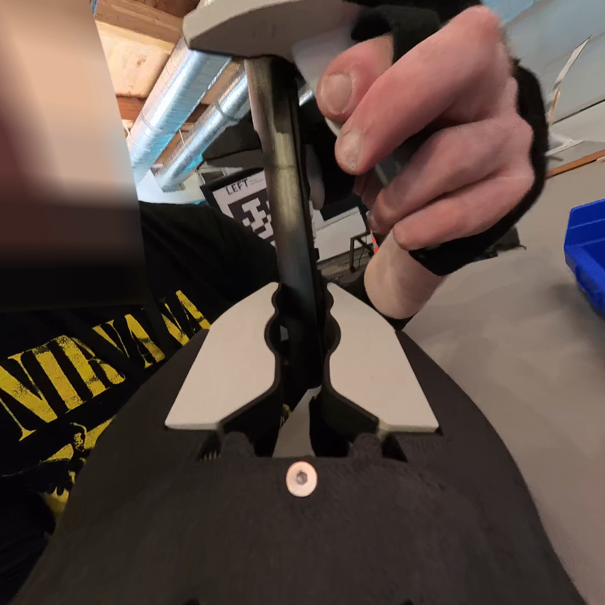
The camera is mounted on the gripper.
**Question:** Could you check which is nearer to the camera, the spot at <486, 113> or the spot at <521, 30>?
**Answer:** The spot at <486, 113>.

**Question:** How far is it from the spot at <178, 168> over to the spot at <125, 30> (feet)?
**Answer:** Roughly 6.6 ft.

**Question:** how far away is the spot at <125, 30> from the camera in this shot
Answer in feet.
**Answer:** Roughly 7.6 ft.

